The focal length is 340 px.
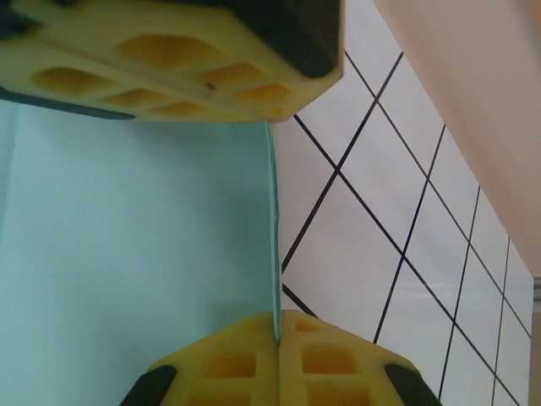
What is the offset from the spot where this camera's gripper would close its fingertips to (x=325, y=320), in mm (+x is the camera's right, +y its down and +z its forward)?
(34, 39, 121)

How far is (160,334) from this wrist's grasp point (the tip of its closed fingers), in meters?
0.071

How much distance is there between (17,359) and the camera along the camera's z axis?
114mm

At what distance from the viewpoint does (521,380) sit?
39.6cm

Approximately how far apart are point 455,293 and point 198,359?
336 millimetres

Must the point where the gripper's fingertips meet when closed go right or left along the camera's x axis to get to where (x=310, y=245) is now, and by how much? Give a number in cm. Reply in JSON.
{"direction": "right", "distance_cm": 2.4}

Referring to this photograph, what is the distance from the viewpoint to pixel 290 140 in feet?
0.735

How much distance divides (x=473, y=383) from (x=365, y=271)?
0.626 feet

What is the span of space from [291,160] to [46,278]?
0.149 m

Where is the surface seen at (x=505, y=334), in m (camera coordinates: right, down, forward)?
(0.279, 0.152, 0.392)

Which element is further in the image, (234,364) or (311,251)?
(311,251)

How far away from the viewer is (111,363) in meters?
0.131

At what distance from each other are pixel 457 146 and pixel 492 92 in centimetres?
6.7

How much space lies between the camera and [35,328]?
0.120m

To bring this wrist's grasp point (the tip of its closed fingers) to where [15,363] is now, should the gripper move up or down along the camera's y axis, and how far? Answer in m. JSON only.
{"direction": "down", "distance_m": 0.019}

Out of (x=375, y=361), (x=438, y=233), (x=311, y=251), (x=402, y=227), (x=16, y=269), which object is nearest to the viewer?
(x=375, y=361)

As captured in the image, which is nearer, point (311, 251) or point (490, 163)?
point (311, 251)

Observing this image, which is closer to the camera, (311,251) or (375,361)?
(375,361)

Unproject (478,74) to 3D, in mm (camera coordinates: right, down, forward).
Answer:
(230, -146, 365)

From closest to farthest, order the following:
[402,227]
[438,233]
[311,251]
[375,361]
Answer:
[375,361] < [311,251] < [402,227] < [438,233]

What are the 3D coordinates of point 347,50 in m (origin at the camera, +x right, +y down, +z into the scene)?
(0.067, -0.135, 0.288)

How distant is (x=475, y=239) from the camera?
1.266 feet

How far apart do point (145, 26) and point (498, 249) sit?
504mm

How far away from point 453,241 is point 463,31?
220 millimetres

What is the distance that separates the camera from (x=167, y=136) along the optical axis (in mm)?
165

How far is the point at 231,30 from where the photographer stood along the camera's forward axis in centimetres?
3.3

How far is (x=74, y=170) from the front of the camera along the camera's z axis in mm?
137
